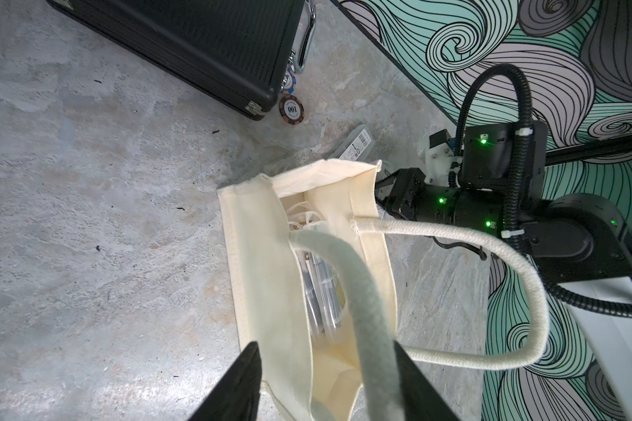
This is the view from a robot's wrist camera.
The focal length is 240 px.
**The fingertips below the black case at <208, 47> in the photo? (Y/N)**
Y

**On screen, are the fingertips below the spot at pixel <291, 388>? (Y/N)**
N

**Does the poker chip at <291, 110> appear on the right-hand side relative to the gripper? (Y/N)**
N

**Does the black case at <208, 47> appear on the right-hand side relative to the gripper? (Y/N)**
N

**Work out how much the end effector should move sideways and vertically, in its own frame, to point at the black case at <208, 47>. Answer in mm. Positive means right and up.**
[-116, 122]

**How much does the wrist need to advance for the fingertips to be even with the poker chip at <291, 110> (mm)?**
321

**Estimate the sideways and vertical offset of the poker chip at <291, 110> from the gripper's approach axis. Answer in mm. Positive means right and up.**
[-47, 59]

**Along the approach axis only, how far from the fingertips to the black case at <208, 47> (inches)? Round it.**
9

